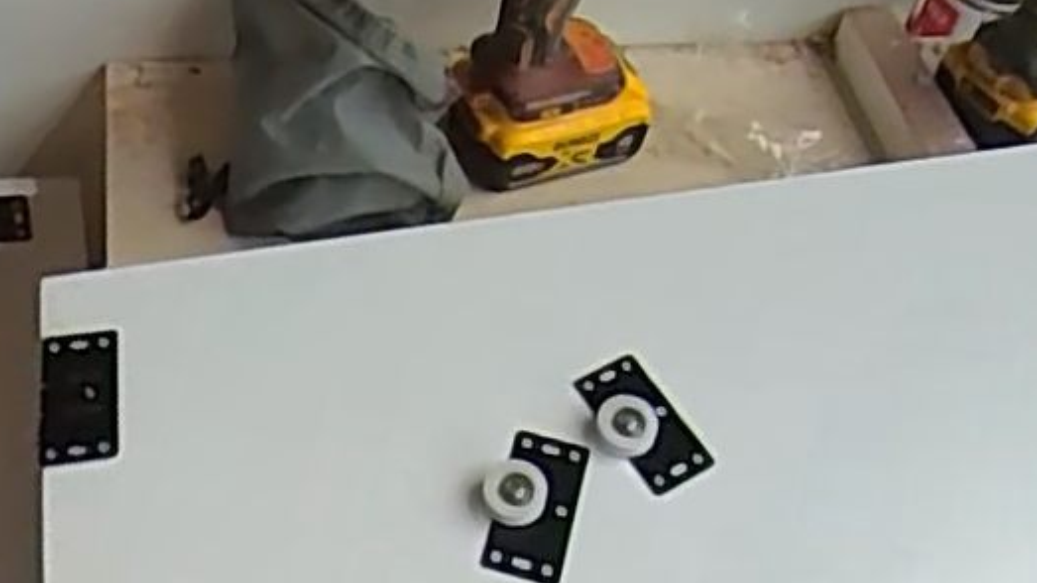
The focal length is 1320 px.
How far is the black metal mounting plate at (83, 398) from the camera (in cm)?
64.7
